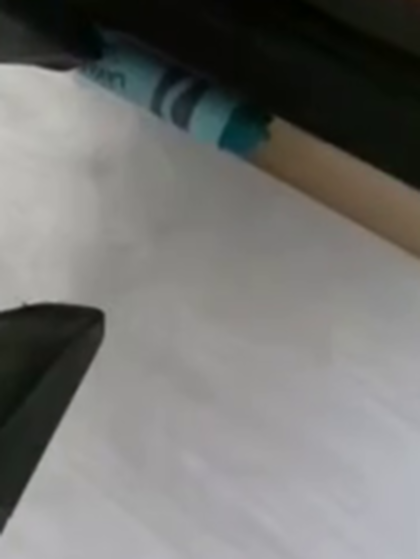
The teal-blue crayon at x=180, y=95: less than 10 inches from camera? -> Yes
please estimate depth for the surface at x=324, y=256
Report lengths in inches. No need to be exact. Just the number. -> 4
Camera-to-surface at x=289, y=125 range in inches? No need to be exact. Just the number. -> 4
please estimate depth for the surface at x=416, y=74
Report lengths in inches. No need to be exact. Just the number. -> 3
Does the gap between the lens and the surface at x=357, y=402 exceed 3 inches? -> Yes
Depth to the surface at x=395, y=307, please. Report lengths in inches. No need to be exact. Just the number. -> 4
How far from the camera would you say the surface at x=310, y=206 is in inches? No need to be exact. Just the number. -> 4
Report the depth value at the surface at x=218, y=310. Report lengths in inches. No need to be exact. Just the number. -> 4
